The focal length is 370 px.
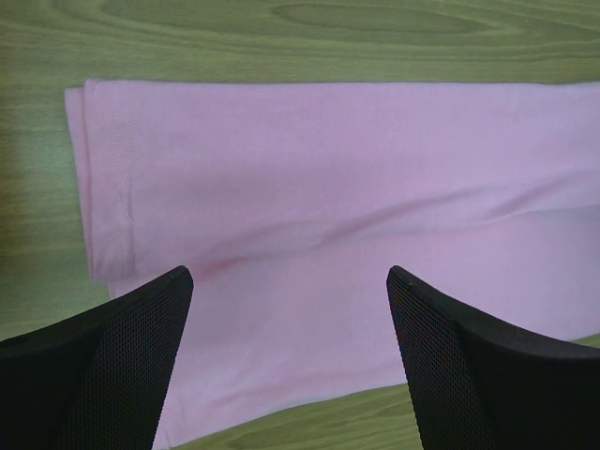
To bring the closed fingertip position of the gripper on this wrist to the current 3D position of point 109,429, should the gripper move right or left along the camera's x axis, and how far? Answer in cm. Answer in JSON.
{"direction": "left", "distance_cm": 4.1}

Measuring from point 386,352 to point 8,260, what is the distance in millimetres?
250

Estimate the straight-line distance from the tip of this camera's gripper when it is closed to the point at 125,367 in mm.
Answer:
69

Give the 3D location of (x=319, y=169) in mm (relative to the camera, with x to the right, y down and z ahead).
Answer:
(11, -39, 241)

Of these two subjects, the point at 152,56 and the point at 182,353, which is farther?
the point at 182,353

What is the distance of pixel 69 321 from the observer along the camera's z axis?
0.092m

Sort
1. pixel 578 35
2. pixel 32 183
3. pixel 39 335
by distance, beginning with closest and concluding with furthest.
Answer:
pixel 39 335 < pixel 32 183 < pixel 578 35

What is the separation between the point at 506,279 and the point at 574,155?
0.370 feet

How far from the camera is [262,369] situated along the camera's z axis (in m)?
0.249

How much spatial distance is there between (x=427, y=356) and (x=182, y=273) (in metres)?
0.092

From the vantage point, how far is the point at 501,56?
0.266m

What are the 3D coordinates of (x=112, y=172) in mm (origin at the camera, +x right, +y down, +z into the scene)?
(-109, -33, 210)

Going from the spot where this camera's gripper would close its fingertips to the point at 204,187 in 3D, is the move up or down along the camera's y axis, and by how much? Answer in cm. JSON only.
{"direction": "up", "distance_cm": 4.4}

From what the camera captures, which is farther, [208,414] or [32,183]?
[208,414]

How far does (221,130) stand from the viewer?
22.2cm

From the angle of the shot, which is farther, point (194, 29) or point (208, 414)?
point (208, 414)

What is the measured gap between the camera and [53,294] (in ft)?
0.698

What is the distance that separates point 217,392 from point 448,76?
26.9 centimetres

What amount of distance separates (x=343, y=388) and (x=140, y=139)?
21.7 cm

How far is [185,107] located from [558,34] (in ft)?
0.920

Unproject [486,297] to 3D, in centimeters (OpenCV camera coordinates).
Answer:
(14.5, 5.4, 28.9)

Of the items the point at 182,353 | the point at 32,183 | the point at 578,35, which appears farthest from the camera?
the point at 578,35

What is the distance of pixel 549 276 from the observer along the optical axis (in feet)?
0.992

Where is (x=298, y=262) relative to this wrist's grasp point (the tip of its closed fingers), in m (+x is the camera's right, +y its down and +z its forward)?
(0.004, 0.004, 0.097)

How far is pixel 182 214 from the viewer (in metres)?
0.223

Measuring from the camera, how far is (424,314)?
10.7cm

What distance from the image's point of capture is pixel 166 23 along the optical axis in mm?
208
